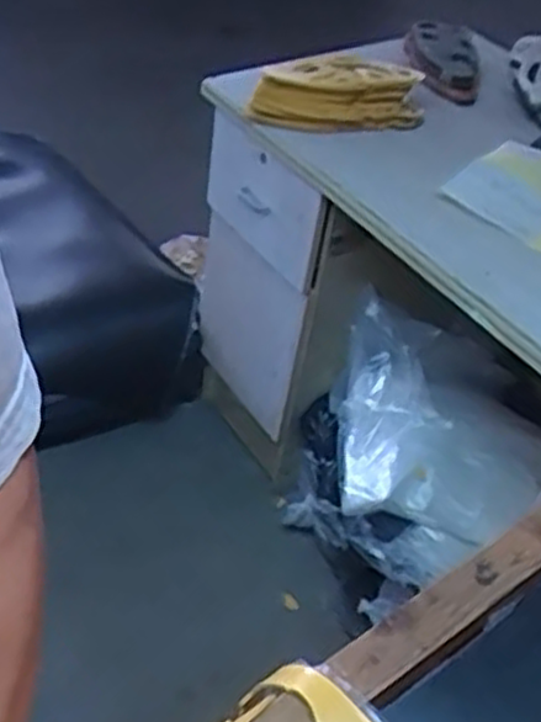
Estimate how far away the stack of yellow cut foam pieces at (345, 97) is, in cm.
131.4
